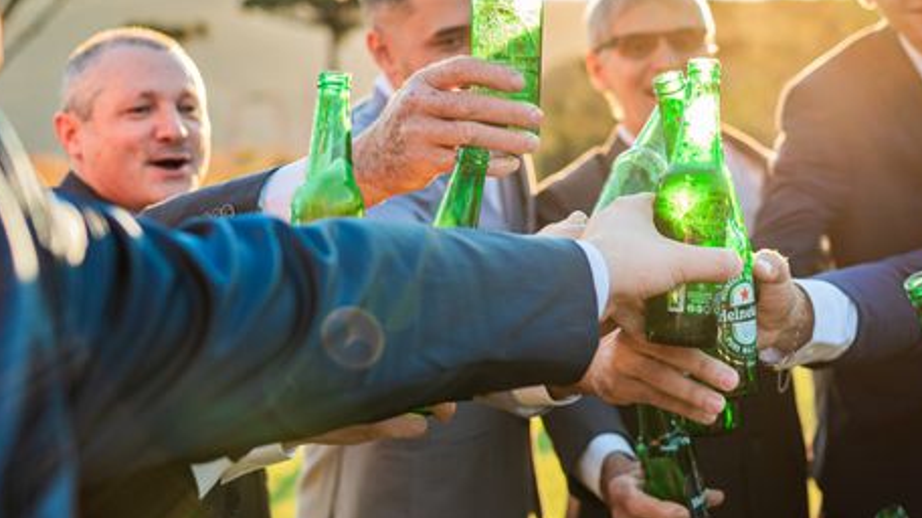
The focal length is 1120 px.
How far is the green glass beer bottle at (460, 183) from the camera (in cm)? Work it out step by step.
Edge pixels: (473, 147), (453, 228)
Actual size ≈ 17.1 cm
Size in pixels = √((473 - 453)² + (228 - 147)²) = 83 px
Distance = focal length · actual size / size in pixels = 1120 · 17.1 / 83 = 230.7 cm
